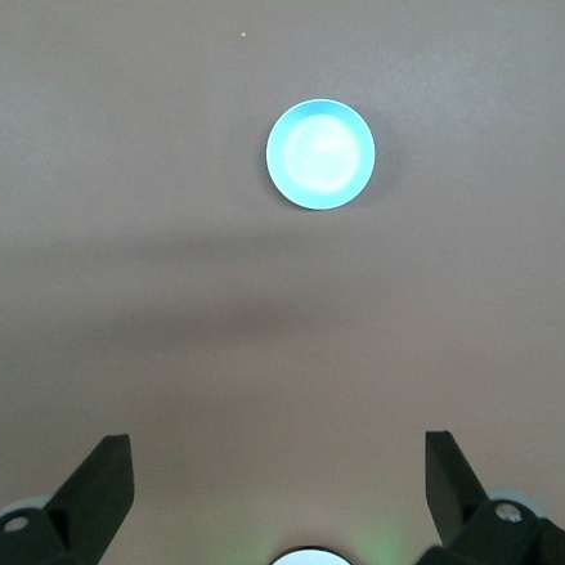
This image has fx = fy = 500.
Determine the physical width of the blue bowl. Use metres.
0.124

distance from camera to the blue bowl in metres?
0.589

